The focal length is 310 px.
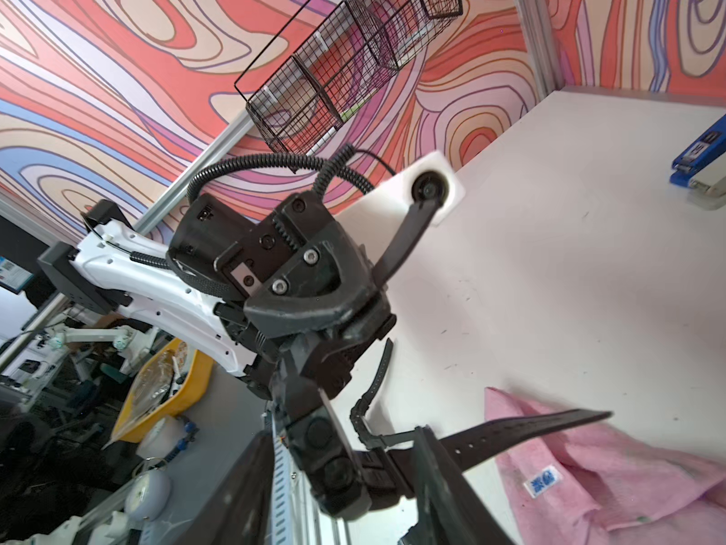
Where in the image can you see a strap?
(532, 424)

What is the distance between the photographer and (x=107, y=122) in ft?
1.827

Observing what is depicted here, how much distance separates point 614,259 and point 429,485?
1.478ft

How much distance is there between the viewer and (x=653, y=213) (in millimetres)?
416

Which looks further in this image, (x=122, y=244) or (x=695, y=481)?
(x=122, y=244)

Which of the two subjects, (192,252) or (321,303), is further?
(192,252)

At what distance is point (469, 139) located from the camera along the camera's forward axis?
0.759 meters

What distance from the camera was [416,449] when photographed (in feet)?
0.309

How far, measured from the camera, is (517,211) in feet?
1.800

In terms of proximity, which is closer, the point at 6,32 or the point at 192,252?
the point at 192,252

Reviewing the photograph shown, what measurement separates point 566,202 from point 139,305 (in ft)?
2.091

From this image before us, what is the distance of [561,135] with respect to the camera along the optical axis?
60.1cm

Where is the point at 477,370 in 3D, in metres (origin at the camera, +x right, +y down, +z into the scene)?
(0.153, 0.125, 0.425)

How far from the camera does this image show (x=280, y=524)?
0.452 meters

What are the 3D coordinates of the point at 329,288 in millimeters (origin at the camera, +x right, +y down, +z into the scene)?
(-19, 8, 165)

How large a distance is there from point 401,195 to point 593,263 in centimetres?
36.1

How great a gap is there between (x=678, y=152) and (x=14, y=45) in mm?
1038

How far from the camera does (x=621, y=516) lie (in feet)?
0.873
